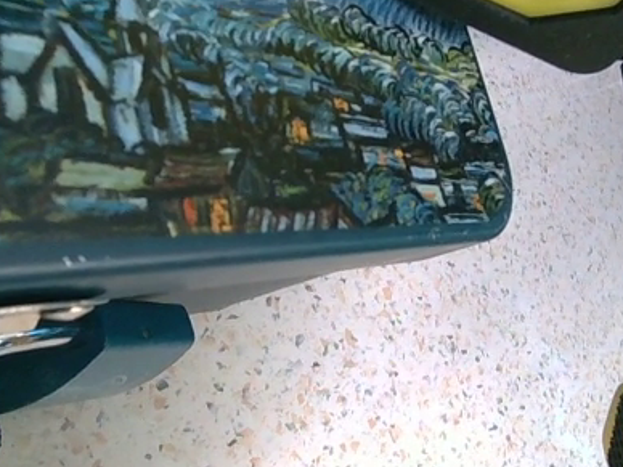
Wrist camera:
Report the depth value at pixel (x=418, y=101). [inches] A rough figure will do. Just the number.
3

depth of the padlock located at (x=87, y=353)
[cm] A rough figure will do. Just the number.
8

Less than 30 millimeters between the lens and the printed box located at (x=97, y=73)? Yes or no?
No.

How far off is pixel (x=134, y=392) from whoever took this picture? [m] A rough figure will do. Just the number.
0.13

